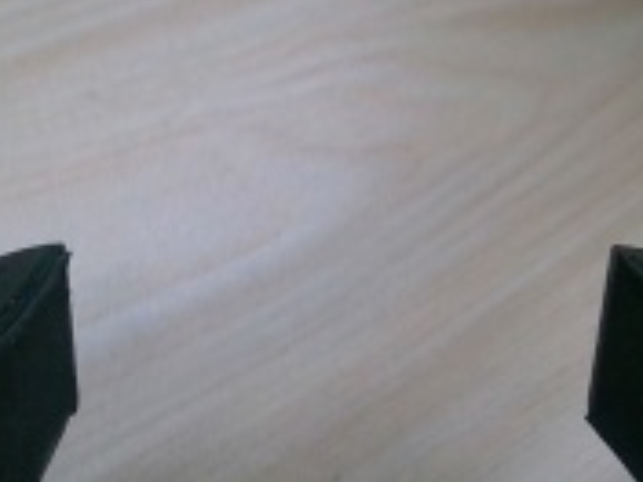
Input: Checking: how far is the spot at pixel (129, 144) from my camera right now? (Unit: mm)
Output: 150 millimeters
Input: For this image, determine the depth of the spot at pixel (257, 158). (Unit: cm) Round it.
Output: 15 centimeters
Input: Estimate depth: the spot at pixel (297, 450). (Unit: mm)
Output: 126 millimeters
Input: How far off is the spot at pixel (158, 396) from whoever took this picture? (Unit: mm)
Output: 126 millimeters
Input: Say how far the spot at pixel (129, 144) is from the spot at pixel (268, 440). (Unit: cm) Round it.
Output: 6 centimeters
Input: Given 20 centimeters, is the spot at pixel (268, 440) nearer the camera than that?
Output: Yep
